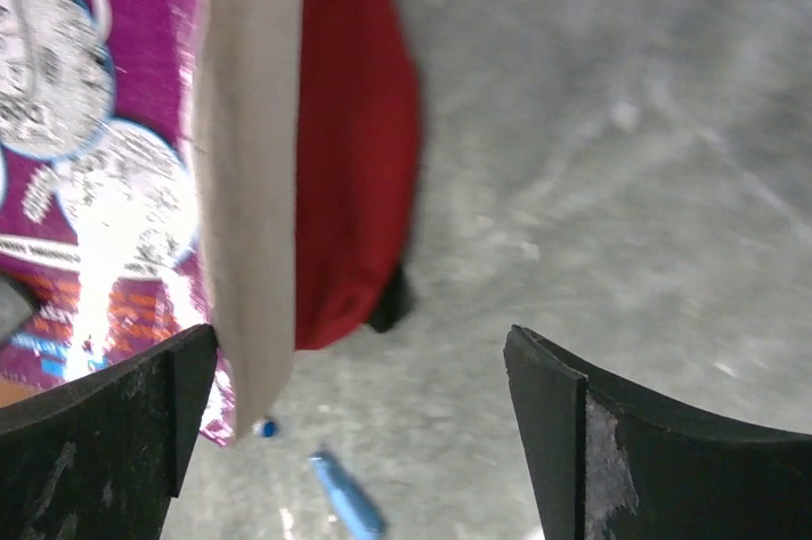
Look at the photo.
is the gripper's straight-ahead path more than 5 centimetres wide of the purple-covered book at (41, 188)?
yep
Going by the photo, to move the purple-covered book at (41, 188) to where the red fabric at (357, 145) is, would you go right or left?
right
i'm wondering: would 11 centimetres forward take the fingertips past the red fabric at (357, 145)?
nope
Depth from the camera, the purple-covered book at (41, 188) as reference: is the red fabric at (357, 145) farther or closer?
farther
